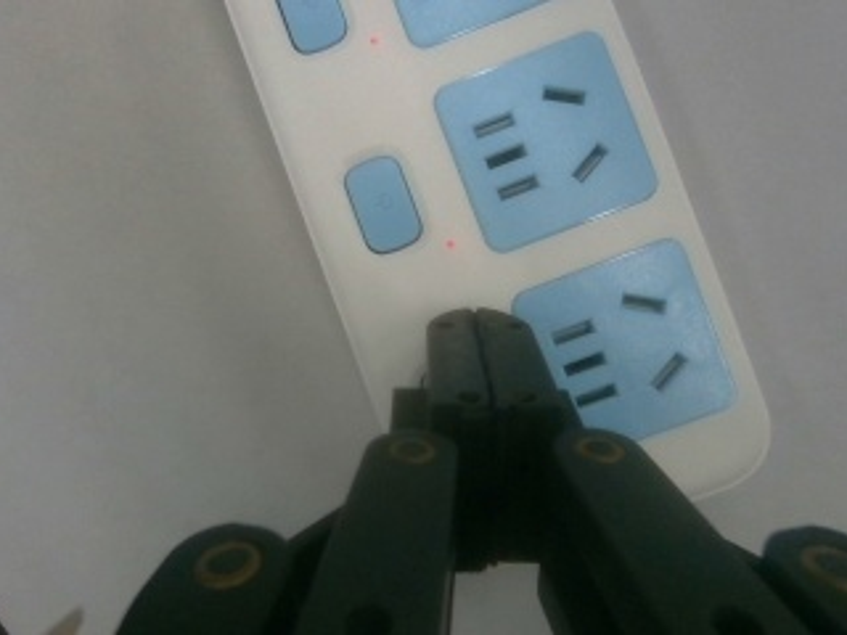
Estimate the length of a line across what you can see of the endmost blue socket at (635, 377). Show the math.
Physical span ≈ 3.5 cm
Edge pixels: (593, 265), (658, 438)
Apparent span = √((658 - 593)² + (438 - 265)²) = 185 px
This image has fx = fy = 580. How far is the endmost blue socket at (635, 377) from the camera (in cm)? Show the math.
Depth = focal length × physical span / apparent span = 580 × 3.5 / 185 = 11.0 cm
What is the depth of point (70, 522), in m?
0.144
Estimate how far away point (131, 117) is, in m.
0.142
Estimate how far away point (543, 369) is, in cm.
8.1
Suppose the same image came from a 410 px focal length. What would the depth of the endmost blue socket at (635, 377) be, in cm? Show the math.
Depth = focal length × physical span / apparent span = 410 × 3.5 / 185 = 7.8 cm
